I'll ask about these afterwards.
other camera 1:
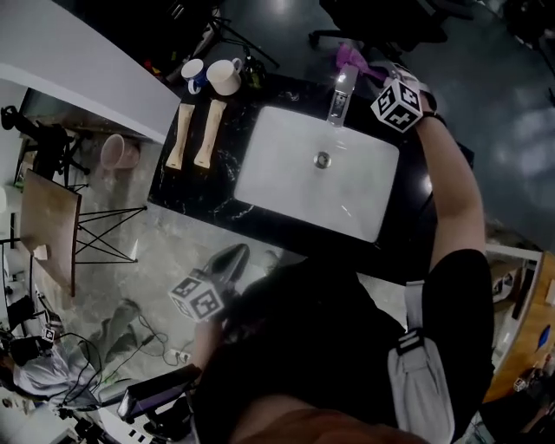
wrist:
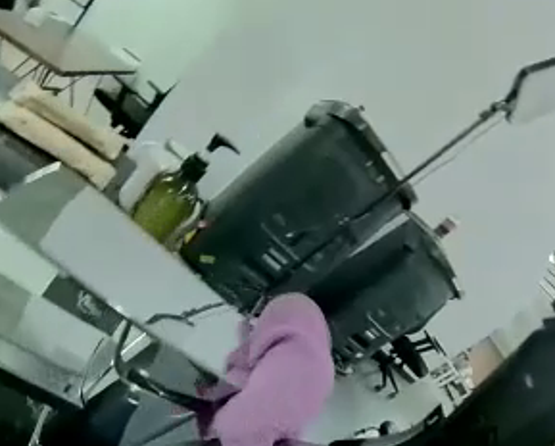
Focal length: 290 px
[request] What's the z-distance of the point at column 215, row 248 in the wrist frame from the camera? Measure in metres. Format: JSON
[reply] {"result_m": 1.22}
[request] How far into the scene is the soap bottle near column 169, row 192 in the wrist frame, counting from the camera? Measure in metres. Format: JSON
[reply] {"result_m": 0.31}
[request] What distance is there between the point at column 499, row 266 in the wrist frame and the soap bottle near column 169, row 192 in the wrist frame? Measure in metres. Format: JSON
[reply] {"result_m": 3.16}
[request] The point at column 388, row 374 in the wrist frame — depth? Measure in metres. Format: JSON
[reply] {"result_m": 2.65}
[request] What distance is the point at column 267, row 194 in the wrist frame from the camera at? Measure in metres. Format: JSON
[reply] {"result_m": 1.18}
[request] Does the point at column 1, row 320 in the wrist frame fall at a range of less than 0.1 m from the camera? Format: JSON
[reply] {"result": false}
